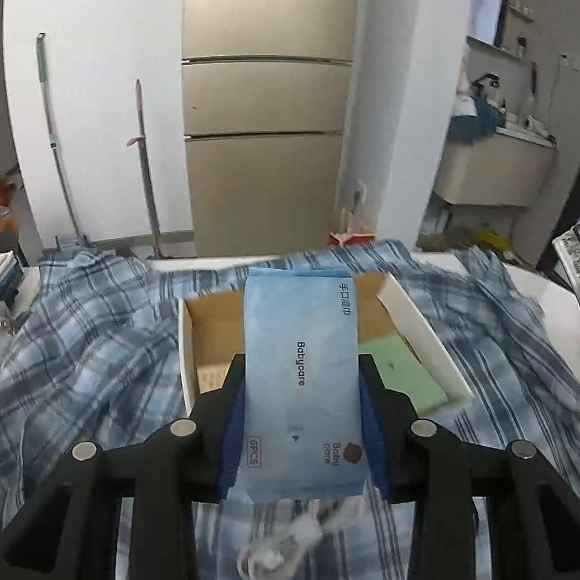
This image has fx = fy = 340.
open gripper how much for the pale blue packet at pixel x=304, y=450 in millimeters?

Around 37 millimeters across.

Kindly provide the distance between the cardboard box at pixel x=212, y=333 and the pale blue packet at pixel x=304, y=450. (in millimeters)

Best guess: 265 millimeters.

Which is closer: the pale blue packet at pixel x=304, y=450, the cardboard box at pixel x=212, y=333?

The pale blue packet is the nearer one.

